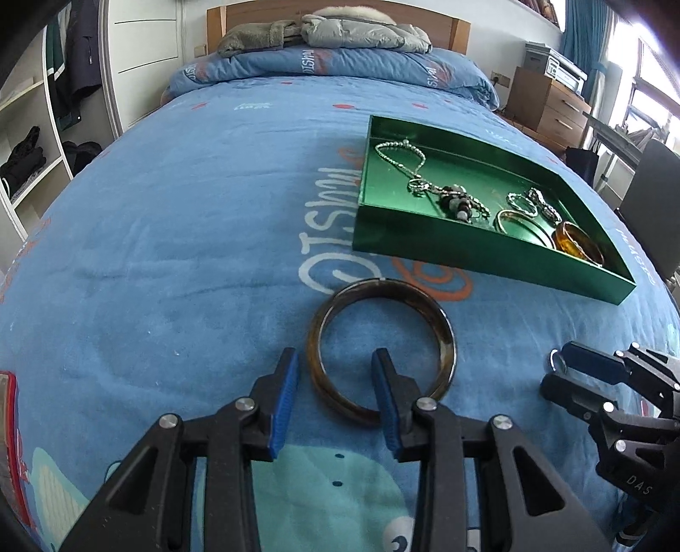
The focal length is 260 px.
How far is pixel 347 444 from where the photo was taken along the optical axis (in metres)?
0.099

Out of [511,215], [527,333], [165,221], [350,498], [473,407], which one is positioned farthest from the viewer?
[511,215]

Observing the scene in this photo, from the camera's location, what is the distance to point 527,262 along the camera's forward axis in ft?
0.476

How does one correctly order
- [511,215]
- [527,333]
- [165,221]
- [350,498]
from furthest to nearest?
1. [511,215]
2. [165,221]
3. [527,333]
4. [350,498]

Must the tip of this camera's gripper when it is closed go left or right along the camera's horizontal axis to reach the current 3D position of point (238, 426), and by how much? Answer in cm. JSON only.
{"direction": "left", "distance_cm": 2.9}

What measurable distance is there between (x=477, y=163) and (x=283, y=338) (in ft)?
1.069

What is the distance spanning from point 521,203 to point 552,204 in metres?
0.093

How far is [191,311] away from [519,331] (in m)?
0.199

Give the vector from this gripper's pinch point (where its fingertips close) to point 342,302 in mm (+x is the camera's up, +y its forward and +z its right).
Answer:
(26, 6, 3)

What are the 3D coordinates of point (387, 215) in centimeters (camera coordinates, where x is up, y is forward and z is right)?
(4.0, 14.1, 2.9)

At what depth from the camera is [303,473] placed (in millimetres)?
90

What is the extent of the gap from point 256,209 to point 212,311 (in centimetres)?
9.1

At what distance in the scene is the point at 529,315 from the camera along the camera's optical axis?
141mm

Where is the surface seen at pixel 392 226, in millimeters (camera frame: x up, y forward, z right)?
(34, 146, 32)

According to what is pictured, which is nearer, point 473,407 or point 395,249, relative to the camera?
point 473,407

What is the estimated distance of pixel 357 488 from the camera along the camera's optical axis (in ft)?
0.287

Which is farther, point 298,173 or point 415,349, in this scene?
point 298,173

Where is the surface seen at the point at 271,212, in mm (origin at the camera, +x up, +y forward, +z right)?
(55, 184, -48)

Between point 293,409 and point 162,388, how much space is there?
70 mm

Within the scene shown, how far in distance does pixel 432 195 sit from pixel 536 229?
4.71 inches

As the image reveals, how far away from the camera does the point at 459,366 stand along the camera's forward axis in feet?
0.403

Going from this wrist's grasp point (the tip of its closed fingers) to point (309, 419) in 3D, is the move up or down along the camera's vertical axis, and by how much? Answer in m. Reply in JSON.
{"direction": "down", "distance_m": 0.025}

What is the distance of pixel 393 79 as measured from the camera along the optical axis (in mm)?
840

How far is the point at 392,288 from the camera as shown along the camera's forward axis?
5.50 inches

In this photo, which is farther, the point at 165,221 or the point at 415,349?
the point at 165,221

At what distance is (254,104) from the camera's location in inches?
16.93

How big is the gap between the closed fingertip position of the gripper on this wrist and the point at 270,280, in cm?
5.6
